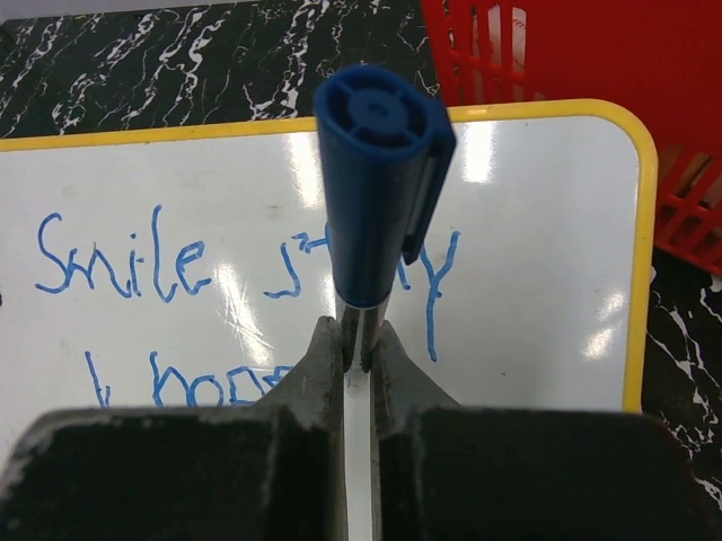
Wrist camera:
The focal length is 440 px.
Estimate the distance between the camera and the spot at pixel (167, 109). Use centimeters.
49.8
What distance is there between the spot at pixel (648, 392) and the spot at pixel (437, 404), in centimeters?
26.2
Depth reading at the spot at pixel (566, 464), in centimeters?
3.1
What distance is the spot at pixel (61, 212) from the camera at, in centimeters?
23.2
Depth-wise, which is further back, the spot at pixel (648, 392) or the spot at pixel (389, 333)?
spot at pixel (648, 392)
